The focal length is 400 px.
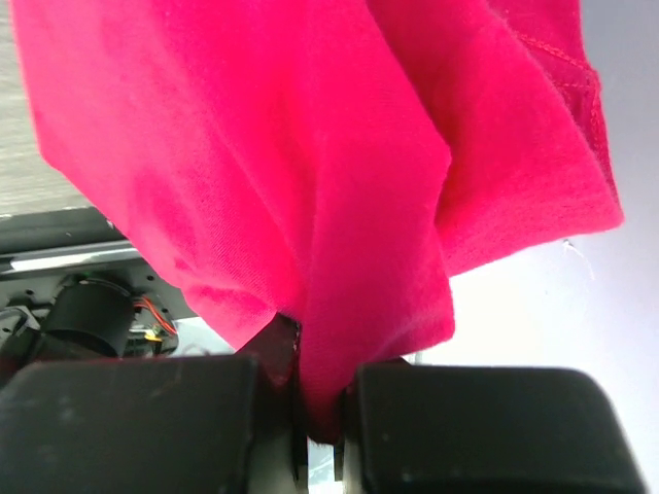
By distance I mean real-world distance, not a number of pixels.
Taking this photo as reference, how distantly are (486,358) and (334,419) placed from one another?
0.27 m

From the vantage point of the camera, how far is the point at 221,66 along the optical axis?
13.4 centimetres

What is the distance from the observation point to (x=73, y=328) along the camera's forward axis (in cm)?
29.0

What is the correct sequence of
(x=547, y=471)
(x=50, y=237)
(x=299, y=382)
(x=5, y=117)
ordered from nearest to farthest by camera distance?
1. (x=547, y=471)
2. (x=299, y=382)
3. (x=5, y=117)
4. (x=50, y=237)

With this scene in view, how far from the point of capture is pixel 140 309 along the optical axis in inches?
14.42

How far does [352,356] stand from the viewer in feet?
0.26

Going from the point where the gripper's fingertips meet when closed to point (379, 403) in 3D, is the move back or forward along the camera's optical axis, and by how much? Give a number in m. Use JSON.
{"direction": "back", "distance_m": 0.111}

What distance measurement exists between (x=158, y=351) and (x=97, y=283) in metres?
0.12

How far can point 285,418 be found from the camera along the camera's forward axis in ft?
0.21

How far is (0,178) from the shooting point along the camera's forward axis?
28.4 cm

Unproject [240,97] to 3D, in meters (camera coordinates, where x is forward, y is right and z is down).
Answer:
(0.134, -0.030, -0.050)

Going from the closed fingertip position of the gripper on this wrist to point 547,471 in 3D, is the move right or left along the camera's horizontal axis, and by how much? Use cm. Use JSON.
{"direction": "right", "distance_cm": 1.8}

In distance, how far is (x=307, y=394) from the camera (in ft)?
0.27

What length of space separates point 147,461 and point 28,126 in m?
0.32

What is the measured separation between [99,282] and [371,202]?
0.30 metres

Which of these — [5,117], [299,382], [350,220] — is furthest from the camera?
[5,117]

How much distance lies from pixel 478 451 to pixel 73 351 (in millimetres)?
298

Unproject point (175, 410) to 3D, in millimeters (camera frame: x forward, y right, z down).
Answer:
(32, -12, 13)

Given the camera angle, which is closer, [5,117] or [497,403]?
[497,403]

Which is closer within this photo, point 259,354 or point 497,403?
point 497,403

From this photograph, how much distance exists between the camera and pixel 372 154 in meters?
0.10

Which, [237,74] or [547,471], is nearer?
[547,471]

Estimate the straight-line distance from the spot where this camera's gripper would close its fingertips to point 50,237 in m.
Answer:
0.29

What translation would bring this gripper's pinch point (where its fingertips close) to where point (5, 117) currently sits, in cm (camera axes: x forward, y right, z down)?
(11.0, -20.9, -10.2)

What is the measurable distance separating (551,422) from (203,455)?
2.9 cm

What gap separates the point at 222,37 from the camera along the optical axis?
0.434 ft

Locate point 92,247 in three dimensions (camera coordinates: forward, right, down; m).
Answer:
(0.333, -0.199, 0.001)
